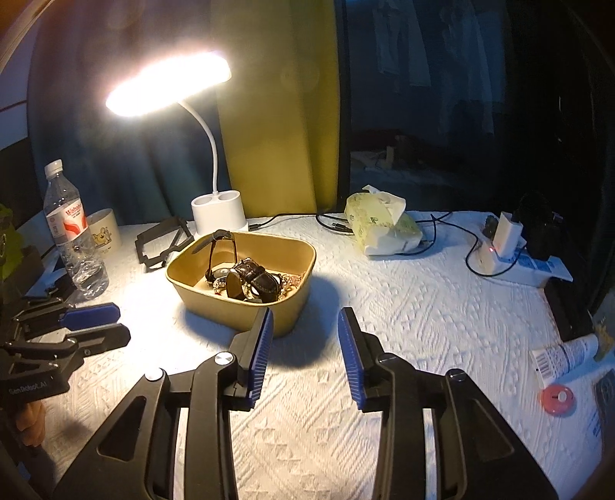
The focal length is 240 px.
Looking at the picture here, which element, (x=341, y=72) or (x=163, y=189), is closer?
(x=341, y=72)

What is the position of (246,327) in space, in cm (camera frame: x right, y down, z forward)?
(-5.8, 7.2, 22.1)

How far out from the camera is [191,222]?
46.9cm

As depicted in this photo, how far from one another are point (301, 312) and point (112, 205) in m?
0.568

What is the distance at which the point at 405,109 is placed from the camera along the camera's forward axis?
39.1 centimetres

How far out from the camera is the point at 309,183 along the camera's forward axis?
42.4 cm

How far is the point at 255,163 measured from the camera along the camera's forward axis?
40.1 cm

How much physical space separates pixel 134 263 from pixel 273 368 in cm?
32.9

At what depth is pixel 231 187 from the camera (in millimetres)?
452

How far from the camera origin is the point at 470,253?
322 millimetres

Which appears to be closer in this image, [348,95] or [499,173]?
[348,95]

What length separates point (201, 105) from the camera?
35.2cm

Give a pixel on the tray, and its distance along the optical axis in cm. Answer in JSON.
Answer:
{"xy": [284, 307], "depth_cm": 20.3}

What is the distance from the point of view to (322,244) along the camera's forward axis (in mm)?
371

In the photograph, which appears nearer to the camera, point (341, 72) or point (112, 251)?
point (341, 72)

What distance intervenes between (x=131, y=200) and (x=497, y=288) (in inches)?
29.13

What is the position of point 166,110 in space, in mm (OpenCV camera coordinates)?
(-270, -280, 336)

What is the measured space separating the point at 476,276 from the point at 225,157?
1.588ft
